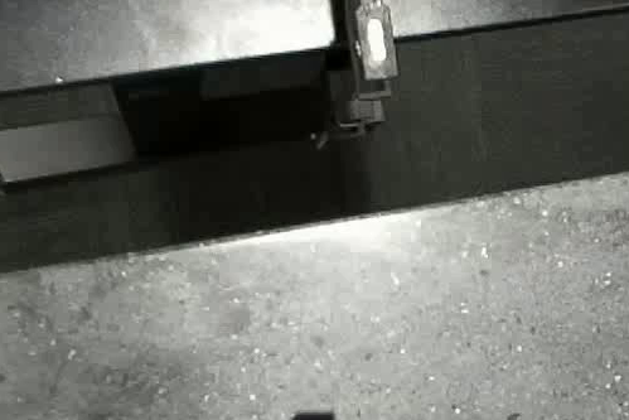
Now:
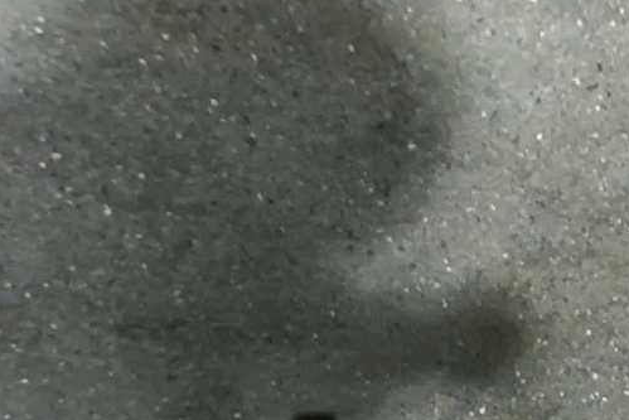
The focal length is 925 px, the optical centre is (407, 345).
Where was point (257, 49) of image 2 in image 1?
out of view
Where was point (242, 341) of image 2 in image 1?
out of view
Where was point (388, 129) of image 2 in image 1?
out of view
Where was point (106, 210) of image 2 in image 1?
out of view
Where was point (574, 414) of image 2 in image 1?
out of view
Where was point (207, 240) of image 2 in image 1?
out of view
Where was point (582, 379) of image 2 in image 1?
out of view
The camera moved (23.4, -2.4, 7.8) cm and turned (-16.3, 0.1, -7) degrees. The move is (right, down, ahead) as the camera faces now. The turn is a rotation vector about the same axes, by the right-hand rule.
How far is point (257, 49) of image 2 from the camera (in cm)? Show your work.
Match in image 1: out of view, so can't triangulate
Estimated depth ≈ 34.8 cm
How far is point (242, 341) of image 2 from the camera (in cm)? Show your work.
Match in image 1: out of view, so can't triangulate
Estimated depth ≈ 38.9 cm
